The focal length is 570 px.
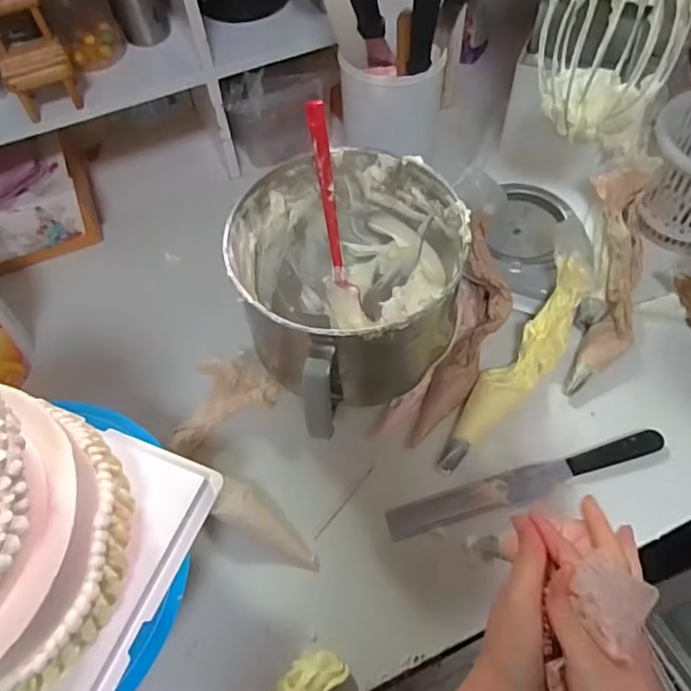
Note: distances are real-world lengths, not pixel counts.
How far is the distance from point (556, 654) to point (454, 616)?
0.677ft

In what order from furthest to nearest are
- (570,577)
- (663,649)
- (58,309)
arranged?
(663,649), (58,309), (570,577)

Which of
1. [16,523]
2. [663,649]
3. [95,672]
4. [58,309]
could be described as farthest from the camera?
[663,649]

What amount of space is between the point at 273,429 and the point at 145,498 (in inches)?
7.66

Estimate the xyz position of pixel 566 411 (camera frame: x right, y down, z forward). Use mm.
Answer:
(253, 75, 648)

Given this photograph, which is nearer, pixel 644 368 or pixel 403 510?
pixel 403 510

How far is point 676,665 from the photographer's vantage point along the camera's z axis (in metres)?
0.925

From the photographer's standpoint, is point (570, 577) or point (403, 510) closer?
point (570, 577)

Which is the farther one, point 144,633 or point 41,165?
point 41,165

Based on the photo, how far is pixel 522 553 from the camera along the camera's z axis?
1.277 feet

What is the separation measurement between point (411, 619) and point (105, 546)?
0.998 ft

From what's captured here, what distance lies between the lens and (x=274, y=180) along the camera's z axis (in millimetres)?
579

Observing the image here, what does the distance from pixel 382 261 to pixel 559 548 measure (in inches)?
16.02

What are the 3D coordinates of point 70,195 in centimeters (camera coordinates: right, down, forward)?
(-37.1, -20.3, 76.6)

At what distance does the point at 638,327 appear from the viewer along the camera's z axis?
2.265 feet

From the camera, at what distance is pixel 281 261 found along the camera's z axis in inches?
25.85

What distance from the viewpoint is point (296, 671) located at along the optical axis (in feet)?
1.673

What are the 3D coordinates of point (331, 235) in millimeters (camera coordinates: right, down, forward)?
(-15, -118, 607)

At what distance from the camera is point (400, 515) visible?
599 millimetres

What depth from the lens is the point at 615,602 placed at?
34.9 centimetres

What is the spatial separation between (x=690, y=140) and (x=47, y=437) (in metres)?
0.865

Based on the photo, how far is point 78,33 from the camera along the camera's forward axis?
720 mm

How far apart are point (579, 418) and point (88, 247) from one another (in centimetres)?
67.1
